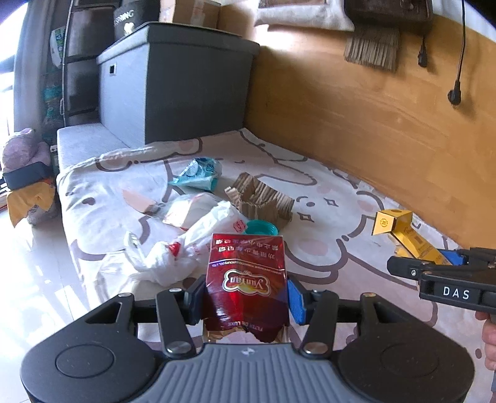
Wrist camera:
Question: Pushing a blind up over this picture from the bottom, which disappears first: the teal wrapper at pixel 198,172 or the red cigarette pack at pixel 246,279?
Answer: the red cigarette pack

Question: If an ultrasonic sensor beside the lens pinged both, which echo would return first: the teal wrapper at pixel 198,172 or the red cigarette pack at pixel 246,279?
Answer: the red cigarette pack

